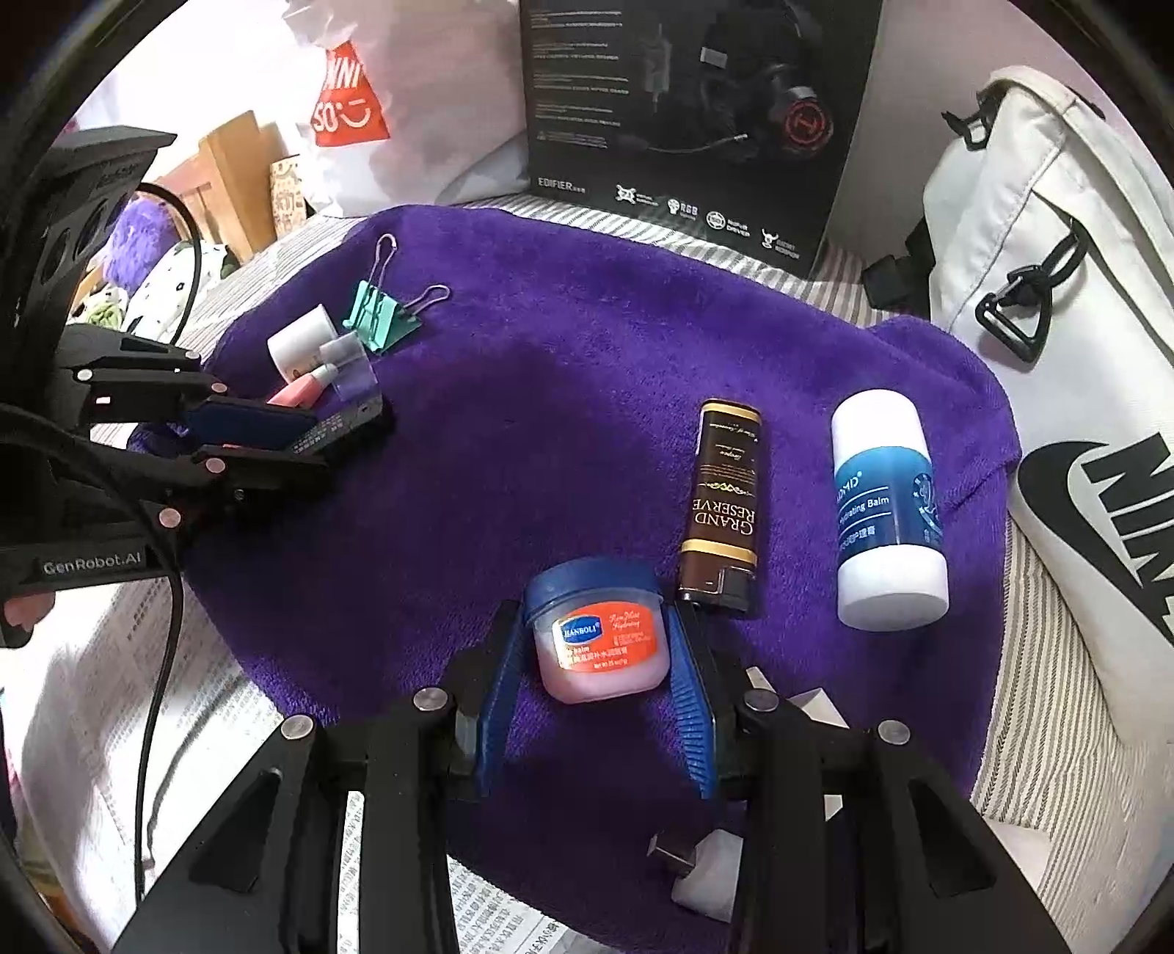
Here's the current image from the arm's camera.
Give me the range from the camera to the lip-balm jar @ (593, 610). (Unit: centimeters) 10.7 cm
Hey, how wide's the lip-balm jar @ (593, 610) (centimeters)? 3.3 cm
